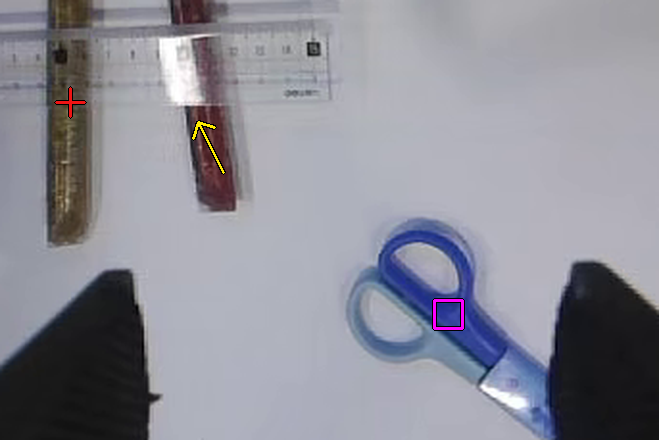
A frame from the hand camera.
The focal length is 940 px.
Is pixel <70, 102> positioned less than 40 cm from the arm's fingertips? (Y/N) Y
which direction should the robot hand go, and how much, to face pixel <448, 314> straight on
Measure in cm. right: 4.0 cm; down: 13.5 cm
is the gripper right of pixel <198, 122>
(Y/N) Y
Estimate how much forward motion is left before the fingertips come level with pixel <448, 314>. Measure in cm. 17.0 cm
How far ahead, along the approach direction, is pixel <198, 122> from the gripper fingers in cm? 21.4 cm
